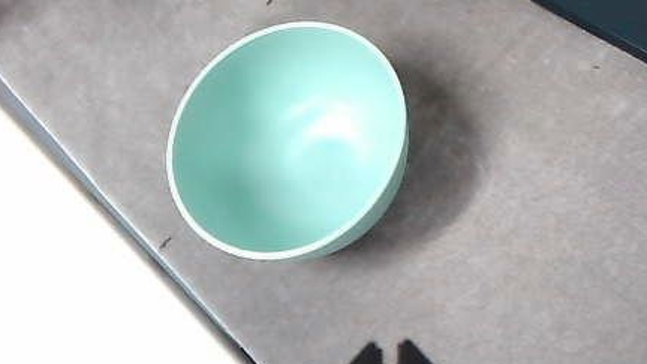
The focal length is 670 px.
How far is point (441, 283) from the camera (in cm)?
33.0
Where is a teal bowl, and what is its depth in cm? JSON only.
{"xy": [289, 135], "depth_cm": 37.2}
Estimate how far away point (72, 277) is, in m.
0.387
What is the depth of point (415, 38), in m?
0.380
